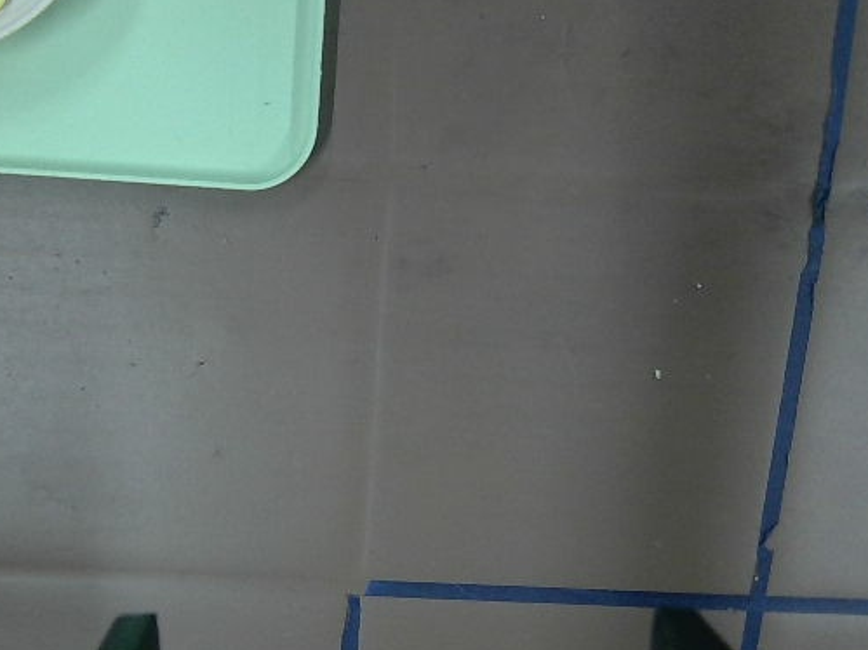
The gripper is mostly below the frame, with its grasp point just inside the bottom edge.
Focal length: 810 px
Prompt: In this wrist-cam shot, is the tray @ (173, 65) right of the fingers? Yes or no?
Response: no

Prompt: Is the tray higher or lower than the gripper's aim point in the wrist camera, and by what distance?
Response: up by 0.172 m

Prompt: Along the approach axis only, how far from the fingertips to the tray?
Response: 0.269 m

